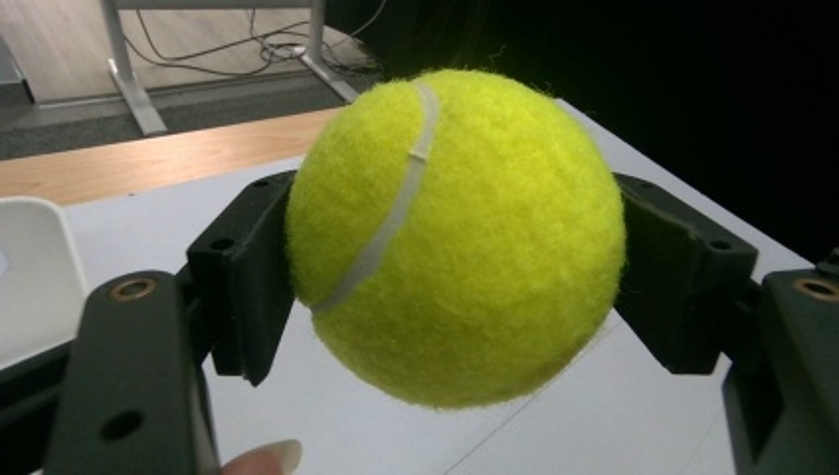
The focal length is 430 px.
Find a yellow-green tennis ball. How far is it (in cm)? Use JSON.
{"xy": [456, 230], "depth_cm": 5.6}
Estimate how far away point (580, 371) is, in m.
0.320
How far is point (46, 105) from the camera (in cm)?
141.2
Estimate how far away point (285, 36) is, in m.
2.198
